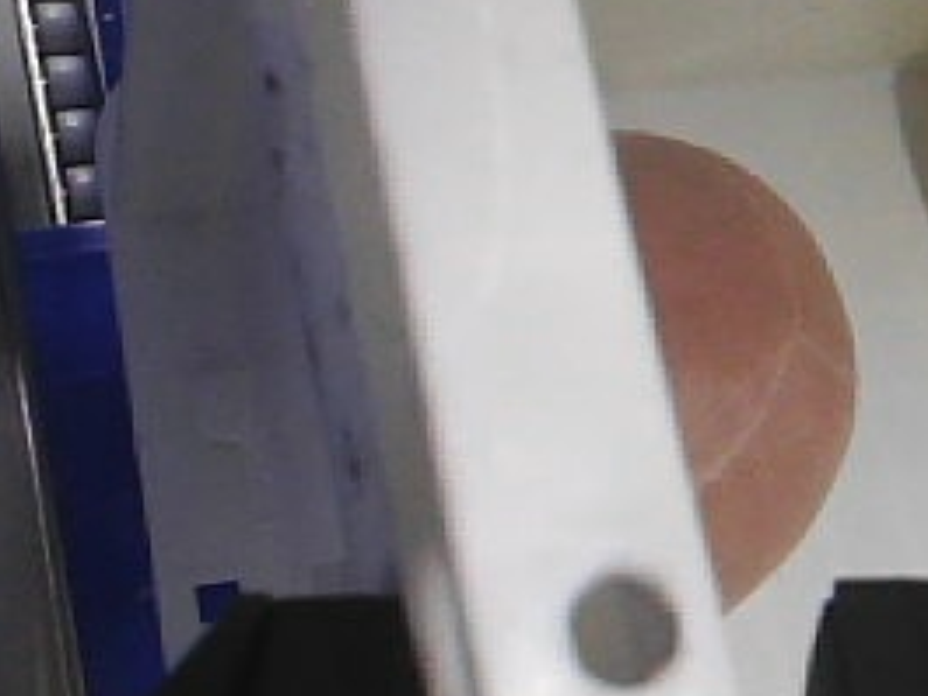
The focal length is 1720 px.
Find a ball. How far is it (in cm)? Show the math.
Position in the image: (754, 327)
Edges: (713, 152), (801, 533)
Size in pixels = sqrt((801 - 713)^2 + (533 - 152)^2) = 391 px
Actual size: about 6.6 cm
Depth = focal length * actual size / size in pixels = 1720 * 6.6 / 391 = 29.0 cm
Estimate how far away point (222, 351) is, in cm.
27.8
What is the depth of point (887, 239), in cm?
34.5
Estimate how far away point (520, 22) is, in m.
0.101
